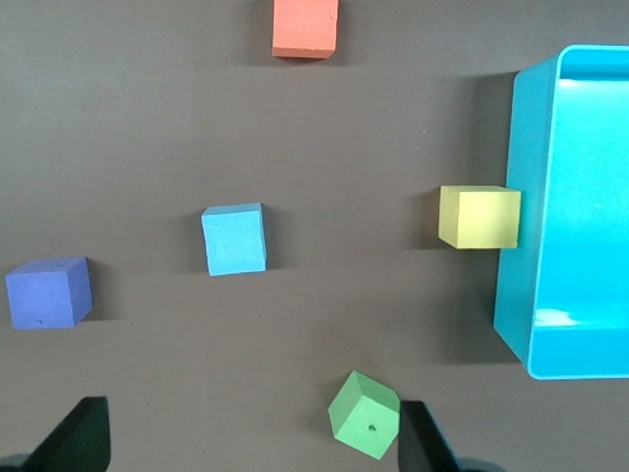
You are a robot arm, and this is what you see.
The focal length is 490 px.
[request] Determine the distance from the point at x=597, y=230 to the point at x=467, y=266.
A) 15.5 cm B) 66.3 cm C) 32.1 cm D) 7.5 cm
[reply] A) 15.5 cm
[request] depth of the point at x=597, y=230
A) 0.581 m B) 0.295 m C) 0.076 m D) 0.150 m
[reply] A) 0.581 m
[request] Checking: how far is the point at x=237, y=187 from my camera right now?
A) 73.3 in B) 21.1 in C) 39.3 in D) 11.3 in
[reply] B) 21.1 in
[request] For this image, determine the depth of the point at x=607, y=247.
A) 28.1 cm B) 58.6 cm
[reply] B) 58.6 cm
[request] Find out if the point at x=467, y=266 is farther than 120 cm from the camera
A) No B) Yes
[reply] A) No
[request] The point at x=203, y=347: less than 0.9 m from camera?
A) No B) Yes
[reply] B) Yes
